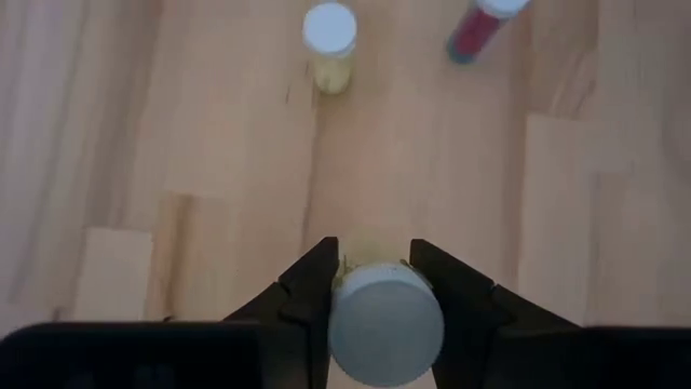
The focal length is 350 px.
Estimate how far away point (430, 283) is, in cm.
8.4
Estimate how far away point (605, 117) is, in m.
0.23
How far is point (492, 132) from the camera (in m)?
0.23
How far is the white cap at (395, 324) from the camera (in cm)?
7.2
